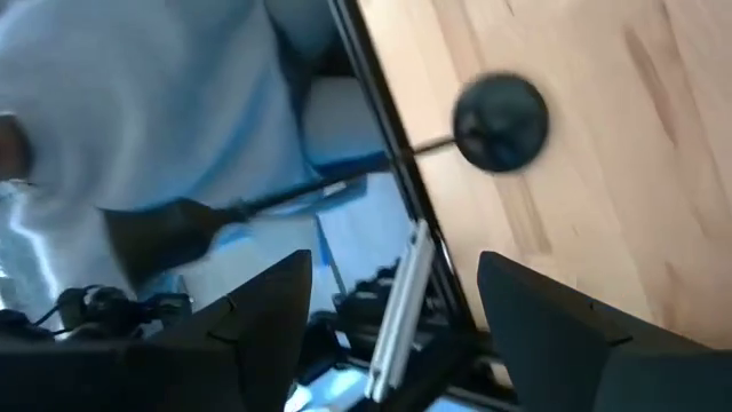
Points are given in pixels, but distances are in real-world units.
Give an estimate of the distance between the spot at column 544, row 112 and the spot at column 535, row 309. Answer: Estimated: 184 mm.
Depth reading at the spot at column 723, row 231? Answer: The camera is 182 mm from the spot at column 723, row 231.
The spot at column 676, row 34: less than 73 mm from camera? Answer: No.
